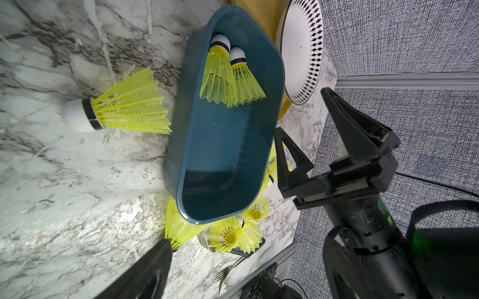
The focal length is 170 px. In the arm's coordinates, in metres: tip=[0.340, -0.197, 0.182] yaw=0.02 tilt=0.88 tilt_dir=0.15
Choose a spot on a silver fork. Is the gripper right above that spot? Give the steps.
Silver fork: pixel (220, 276)
Where the gripper would land: (133, 163)
Offset right in the image ≈ 0.112 m
Offset up in the image ≈ -0.307 m
Image right, in the arm's axes = (cos(yaw), sin(yaw)) = (cos(0.02), sin(0.02)) = (1.000, 0.020)
Image up, in the arm's axes = (-sin(yaw), cos(yaw)) = (-0.020, 1.000)
Move = offset right × image right + offset up × image up = 0.112 × (1.000, 0.020) + (-0.307) × (-0.020, 1.000) = (0.118, -0.305) m
New position = tip + move = (0.340, -0.197) + (0.118, -0.305) = (0.458, -0.502) m
Length of the move = √(0.118² + (-0.305)²) = 0.327 m
Lined up (within 0.02 m)? 0.327 ≥ 0.02, so no
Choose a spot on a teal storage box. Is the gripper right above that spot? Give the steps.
Teal storage box: pixel (220, 143)
Where the gripper would land: (133, 163)
Offset right in the image ≈ 0.130 m
Offset up in the image ≈ -0.009 m (measured in the arm's xy plane; from this camera angle, the point appears above the landing spot)
Image right, in the arm's axes = (cos(yaw), sin(yaw)) = (cos(0.02), sin(0.02)) = (1.000, 0.020)
Image up, in the arm's axes = (-sin(yaw), cos(yaw)) = (-0.020, 1.000)
Move = offset right × image right + offset up × image up = 0.130 × (1.000, 0.020) + (-0.009) × (-0.020, 1.000) = (0.130, -0.006) m
New position = tip + move = (0.340, -0.197) + (0.130, -0.006) = (0.470, -0.203) m
Length of the move = √(0.130² + (-0.006)²) = 0.130 m
Lined up (within 0.02 m)? 0.130 ≥ 0.02, so no
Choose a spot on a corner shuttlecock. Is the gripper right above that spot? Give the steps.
Corner shuttlecock: pixel (250, 91)
Where the gripper would land: (133, 163)
Offset right in the image ≈ 0.150 m
Offset up in the image ≈ 0.071 m
Image right, in the arm's axes = (cos(yaw), sin(yaw)) = (cos(0.02), sin(0.02)) = (1.000, 0.020)
Image up, in the arm's axes = (-sin(yaw), cos(yaw)) = (-0.020, 1.000)
Move = offset right × image right + offset up × image up = 0.150 × (1.000, 0.020) + 0.071 × (-0.020, 1.000) = (0.149, 0.074) m
New position = tip + move = (0.340, -0.197) + (0.149, 0.074) = (0.489, -0.123) m
Length of the move = √(0.149² + 0.074²) = 0.166 m
Lined up (within 0.02 m)? 0.166 ≥ 0.02, so no
